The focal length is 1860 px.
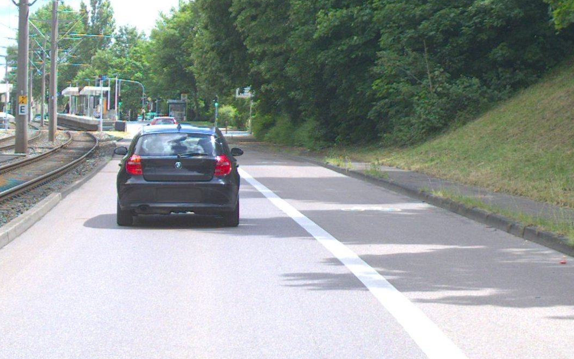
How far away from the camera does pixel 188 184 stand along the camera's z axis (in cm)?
2475

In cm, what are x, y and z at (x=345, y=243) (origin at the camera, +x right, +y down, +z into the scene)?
(72, 78, 2289)

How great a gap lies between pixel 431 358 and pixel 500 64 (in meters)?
47.9

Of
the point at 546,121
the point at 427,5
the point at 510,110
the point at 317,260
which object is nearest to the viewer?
the point at 317,260

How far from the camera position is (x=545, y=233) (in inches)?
911

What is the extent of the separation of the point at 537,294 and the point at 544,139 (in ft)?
91.4

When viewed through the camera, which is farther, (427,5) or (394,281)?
(427,5)

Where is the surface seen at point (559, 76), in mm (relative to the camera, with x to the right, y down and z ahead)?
(8520, -3197, 58197)

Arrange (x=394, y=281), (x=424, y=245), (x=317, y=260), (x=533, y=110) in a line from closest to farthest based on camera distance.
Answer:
1. (x=394, y=281)
2. (x=317, y=260)
3. (x=424, y=245)
4. (x=533, y=110)

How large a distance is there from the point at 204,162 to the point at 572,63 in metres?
35.4

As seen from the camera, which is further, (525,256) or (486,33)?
(486,33)

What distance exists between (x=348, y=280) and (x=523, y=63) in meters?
42.7

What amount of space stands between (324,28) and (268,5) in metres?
6.13

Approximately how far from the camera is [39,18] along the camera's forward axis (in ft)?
228

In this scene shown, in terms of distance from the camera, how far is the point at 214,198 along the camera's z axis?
24.6 metres

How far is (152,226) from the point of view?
83.3ft

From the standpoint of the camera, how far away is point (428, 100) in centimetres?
6060

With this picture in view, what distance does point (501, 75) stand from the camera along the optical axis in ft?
194

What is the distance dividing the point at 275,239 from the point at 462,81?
119 feet

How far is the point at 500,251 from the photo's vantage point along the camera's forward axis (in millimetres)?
21416

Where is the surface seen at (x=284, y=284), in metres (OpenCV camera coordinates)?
(-0.02, 0.96, 17.07)

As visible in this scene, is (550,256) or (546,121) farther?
(546,121)

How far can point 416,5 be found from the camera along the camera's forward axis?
60290 mm
